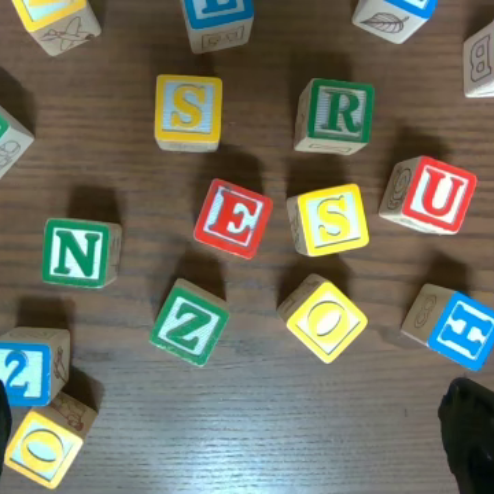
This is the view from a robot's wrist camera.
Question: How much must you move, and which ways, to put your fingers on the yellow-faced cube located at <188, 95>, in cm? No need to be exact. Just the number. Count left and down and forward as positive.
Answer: [1, -4, 14]

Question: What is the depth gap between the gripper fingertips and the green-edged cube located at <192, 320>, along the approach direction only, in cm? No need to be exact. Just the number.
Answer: 10

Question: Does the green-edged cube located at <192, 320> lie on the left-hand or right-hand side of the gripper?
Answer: left

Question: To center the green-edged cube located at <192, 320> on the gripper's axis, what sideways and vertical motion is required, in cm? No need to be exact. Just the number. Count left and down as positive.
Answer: [1, 5]

